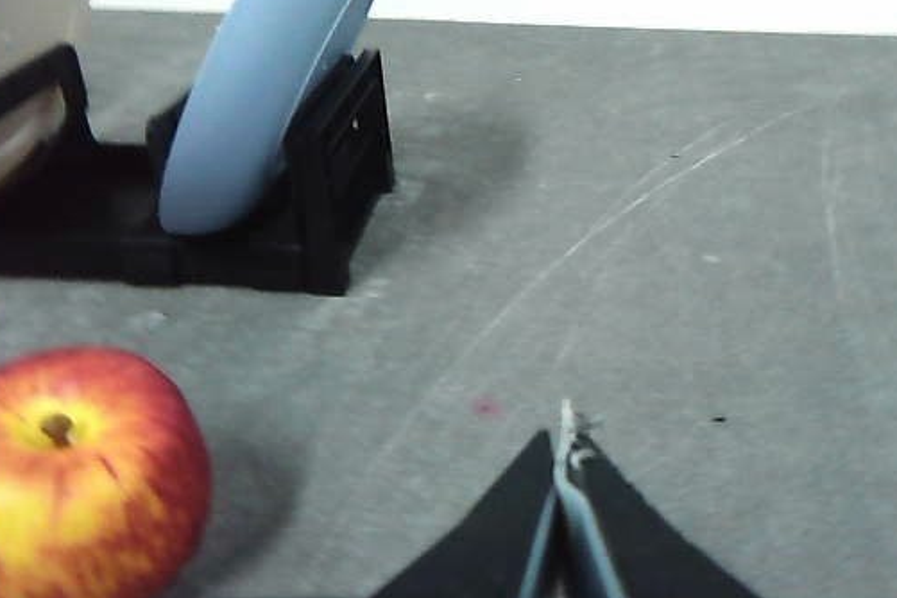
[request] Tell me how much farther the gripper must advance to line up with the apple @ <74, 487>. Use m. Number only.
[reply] 0.051
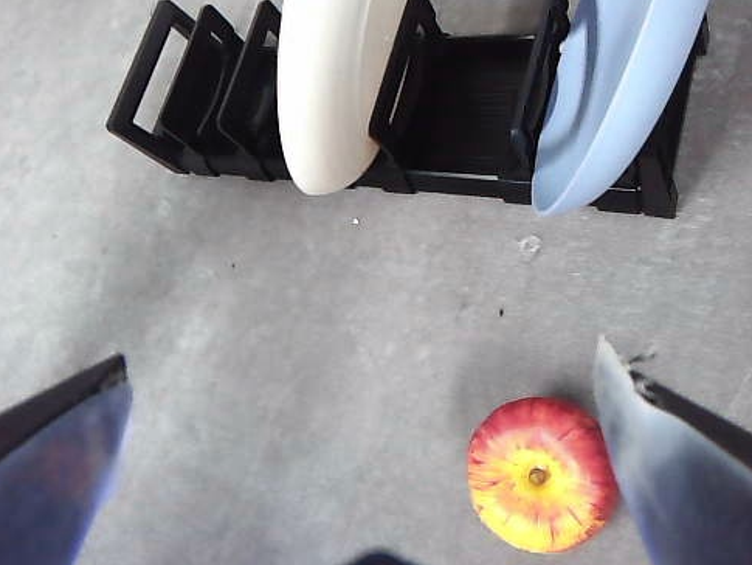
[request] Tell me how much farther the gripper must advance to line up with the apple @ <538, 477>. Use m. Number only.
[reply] 0.142
